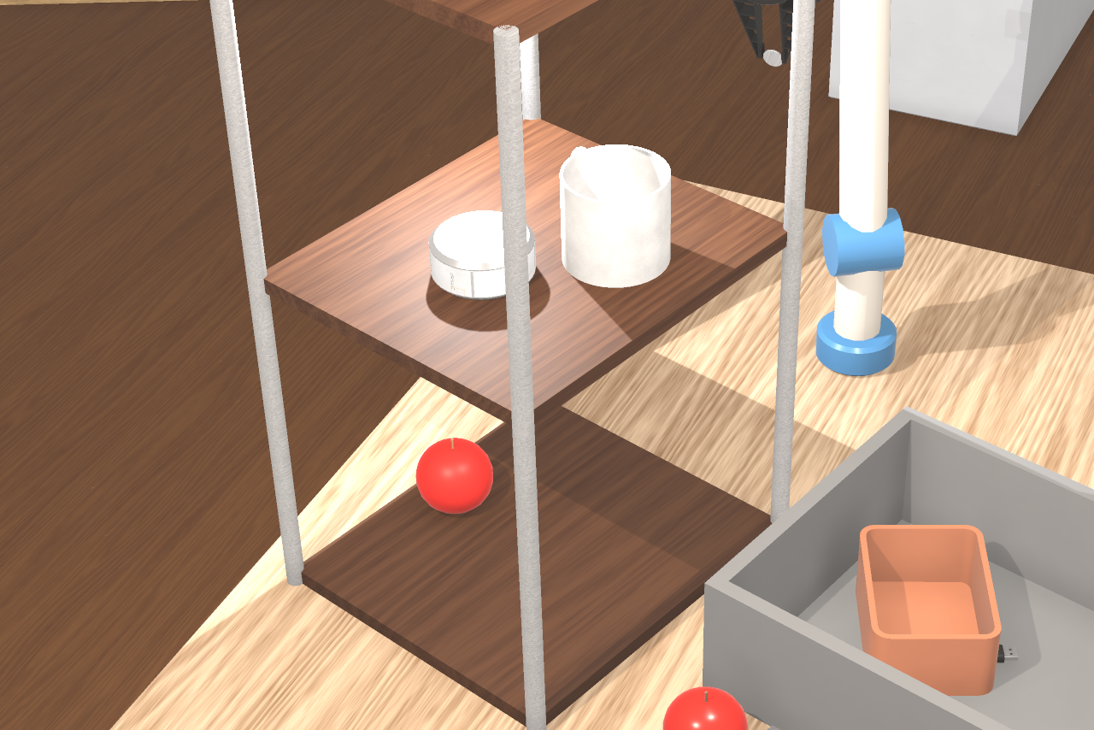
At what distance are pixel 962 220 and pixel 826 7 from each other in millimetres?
781

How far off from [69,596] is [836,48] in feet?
5.662

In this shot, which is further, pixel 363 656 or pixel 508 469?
pixel 508 469

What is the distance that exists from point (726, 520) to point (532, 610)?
33.6cm

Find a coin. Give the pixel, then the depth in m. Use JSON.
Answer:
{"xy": [773, 57], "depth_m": 2.418}

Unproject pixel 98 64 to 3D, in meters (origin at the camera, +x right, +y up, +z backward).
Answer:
(-0.846, 0.567, -4.072)

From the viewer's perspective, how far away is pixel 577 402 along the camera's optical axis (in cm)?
215.0

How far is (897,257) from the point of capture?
209.8cm

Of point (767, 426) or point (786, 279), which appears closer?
point (786, 279)

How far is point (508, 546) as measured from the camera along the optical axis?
195.7 centimetres

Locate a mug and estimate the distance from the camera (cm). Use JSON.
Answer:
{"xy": [615, 227], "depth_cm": 169.0}

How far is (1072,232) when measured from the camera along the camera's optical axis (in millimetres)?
3520

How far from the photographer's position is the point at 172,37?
4152 millimetres

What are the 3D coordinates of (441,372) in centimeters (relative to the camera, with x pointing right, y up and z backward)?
(-8.0, -0.6, -163.9)

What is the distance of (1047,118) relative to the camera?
3815 millimetres

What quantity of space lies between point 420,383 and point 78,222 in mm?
1609

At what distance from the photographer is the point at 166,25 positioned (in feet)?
13.756

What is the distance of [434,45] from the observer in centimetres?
409.5

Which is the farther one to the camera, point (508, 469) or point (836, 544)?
point (508, 469)
